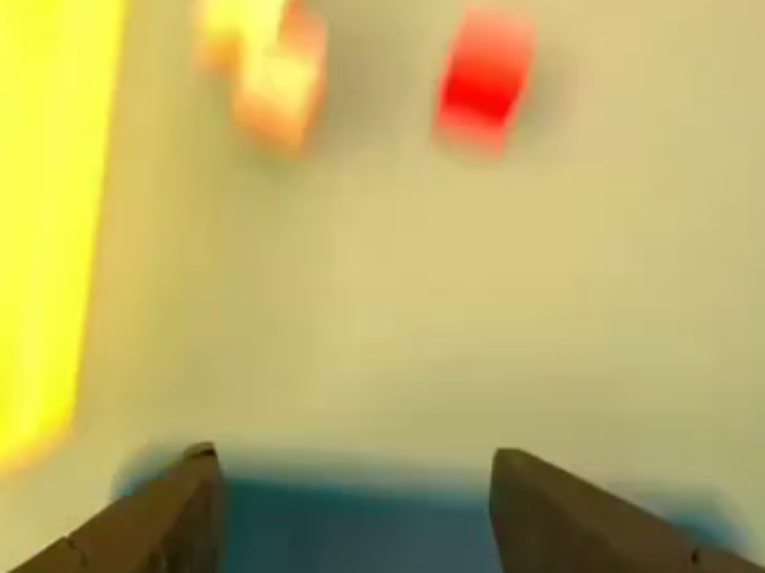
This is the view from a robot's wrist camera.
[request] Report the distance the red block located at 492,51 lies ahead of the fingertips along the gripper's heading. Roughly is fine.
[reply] 199 mm
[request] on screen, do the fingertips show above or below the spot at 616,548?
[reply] above
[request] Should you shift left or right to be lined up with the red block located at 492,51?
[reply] right
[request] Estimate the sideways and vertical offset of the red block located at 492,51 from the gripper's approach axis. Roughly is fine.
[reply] right by 65 mm; up by 71 mm
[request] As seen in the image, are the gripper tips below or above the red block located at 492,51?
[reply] below
